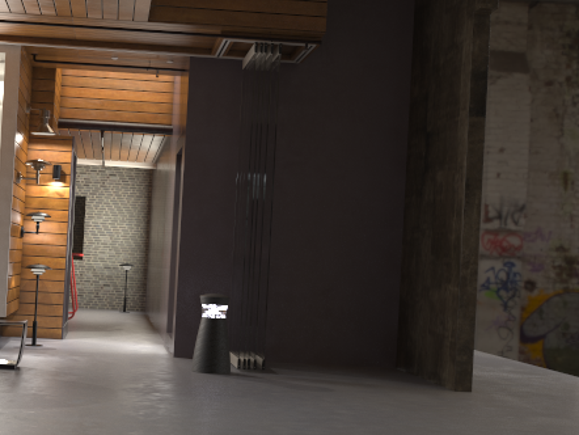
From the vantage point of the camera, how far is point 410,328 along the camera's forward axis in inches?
450

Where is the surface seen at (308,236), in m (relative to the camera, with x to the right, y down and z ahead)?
(0.19, 0.19, 11.80)

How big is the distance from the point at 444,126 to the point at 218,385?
10.8ft

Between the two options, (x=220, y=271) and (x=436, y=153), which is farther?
(x=220, y=271)

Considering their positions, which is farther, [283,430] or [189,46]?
[189,46]

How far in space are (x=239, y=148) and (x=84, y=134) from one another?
396 centimetres

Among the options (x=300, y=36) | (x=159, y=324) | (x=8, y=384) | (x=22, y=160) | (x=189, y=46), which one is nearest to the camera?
(x=8, y=384)

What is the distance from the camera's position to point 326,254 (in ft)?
38.8

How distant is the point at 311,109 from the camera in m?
11.8

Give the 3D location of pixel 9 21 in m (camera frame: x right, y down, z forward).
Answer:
(-2.47, -1.73, 10.10)

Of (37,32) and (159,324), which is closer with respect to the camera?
(37,32)

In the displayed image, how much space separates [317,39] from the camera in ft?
34.9

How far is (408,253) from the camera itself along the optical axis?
11.7m

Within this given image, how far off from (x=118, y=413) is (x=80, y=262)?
1379cm

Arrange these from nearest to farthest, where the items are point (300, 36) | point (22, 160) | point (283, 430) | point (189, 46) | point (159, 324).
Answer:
point (283, 430) → point (300, 36) → point (189, 46) → point (22, 160) → point (159, 324)

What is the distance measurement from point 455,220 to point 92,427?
4619 mm

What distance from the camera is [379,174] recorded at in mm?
11935

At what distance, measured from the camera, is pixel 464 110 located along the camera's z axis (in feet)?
33.2

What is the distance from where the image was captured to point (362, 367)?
38.5ft

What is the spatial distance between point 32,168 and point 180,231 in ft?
7.67

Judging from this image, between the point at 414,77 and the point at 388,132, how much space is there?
606 mm

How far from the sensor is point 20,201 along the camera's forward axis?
40.2 ft

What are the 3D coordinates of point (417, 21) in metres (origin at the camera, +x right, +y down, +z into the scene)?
(1.27, -1.97, 11.90)
